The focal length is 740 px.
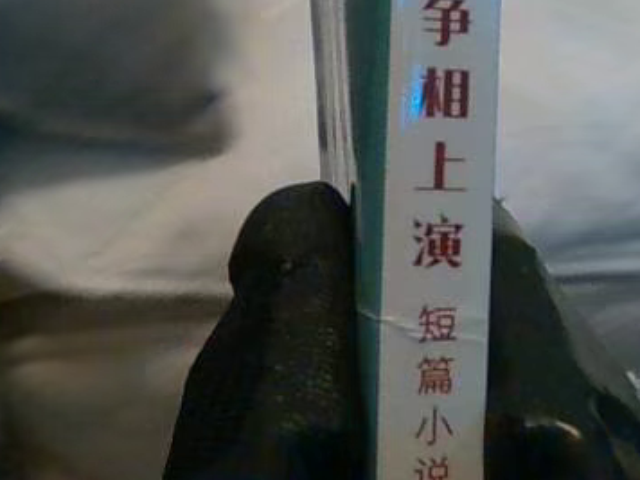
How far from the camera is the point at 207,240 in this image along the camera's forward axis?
0.42 meters

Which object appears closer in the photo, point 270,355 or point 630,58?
point 270,355

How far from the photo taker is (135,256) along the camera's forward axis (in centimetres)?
41.8

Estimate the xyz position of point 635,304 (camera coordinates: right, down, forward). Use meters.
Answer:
(0.196, 0.040, 0.460)

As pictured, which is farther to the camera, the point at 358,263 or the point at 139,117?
the point at 139,117

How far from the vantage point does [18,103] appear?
14.48 inches

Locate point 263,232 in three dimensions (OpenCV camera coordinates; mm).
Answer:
(-6, -1, 79)

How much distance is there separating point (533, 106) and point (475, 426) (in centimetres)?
41.3

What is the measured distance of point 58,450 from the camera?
0.49 metres

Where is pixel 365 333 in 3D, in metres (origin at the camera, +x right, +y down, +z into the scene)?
(0.004, 0.008, 0.065)

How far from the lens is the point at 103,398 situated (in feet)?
1.52

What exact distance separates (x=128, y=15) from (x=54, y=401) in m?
0.24

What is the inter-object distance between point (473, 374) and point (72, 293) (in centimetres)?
37.9

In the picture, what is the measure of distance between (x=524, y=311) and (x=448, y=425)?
1.3 cm

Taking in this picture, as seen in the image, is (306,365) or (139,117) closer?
(306,365)

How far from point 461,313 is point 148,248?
37.4cm

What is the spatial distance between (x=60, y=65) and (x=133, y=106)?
0.154 ft

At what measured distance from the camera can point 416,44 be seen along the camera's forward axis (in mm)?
61

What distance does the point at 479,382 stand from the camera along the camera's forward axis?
6.2 centimetres

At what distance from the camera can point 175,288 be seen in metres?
0.42

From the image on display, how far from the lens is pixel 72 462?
0.50 meters
